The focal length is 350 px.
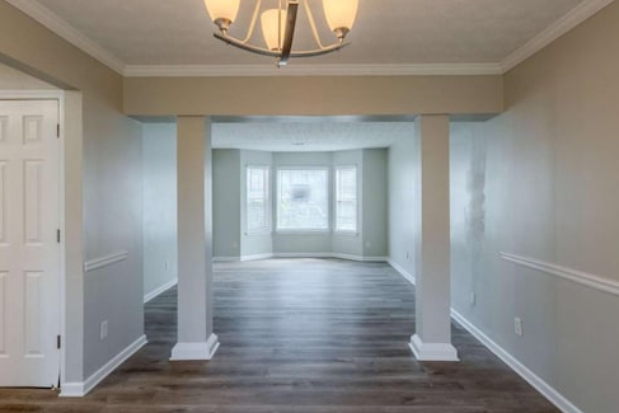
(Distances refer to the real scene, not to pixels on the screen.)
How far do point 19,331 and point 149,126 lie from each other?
9.53 ft

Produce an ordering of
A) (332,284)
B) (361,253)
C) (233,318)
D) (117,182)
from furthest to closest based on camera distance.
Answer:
(361,253)
(332,284)
(233,318)
(117,182)

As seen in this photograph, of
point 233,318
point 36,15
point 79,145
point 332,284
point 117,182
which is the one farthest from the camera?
point 332,284

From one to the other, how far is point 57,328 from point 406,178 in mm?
5170

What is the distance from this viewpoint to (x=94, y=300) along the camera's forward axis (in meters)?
2.65

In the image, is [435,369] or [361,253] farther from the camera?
[361,253]

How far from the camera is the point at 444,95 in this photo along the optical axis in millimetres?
2968

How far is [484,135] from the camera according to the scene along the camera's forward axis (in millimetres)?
3265

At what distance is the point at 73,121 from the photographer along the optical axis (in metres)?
2.49

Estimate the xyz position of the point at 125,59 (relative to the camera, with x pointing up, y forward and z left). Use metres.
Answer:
(1.17, 2.82, 1.47)

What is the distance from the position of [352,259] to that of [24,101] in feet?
20.8

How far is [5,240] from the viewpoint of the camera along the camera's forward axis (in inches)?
99.3

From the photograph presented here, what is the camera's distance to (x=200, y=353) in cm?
302

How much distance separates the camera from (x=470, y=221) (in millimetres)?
3571

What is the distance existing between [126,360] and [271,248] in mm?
5331

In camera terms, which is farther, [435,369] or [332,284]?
[332,284]

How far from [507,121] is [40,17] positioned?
335cm

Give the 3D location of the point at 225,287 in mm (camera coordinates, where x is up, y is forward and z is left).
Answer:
(-1258, 5460, 1298)

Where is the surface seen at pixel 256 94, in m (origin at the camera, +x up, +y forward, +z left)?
(0.95, 2.98, 0.45)

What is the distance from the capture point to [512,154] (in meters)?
2.82

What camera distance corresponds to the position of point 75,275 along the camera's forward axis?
8.19ft

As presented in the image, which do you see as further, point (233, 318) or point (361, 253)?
point (361, 253)

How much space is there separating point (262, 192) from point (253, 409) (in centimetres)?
621
